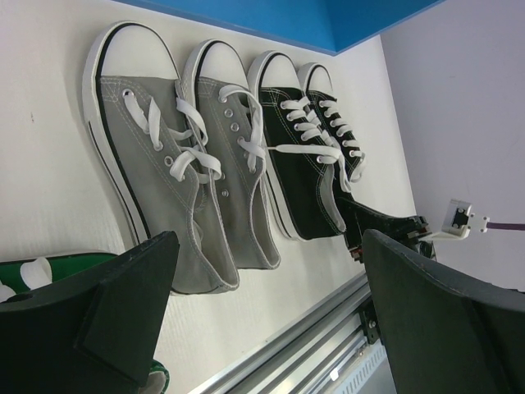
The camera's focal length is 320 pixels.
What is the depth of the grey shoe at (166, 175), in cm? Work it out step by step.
Real size: about 23.7 cm
Opposite edges: (105, 30), (216, 292)
Size in pixels = sqrt((216 - 105)^2 + (292 - 30)^2) = 285 px
Distance from the camera = focal length * real size / size in pixels = 320 * 23.7 / 285 = 26.6 cm
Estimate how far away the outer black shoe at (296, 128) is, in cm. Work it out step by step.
Real size: about 24.1 cm
Opposite edges: (284, 55), (314, 237)
Size in pixels = sqrt((314 - 284)^2 + (237 - 55)^2) = 184 px
Distance from the camera = focal length * real size / size in pixels = 320 * 24.1 / 184 = 41.9 cm
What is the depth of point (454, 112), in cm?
74.6
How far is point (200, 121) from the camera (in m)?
0.275
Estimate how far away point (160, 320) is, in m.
0.129
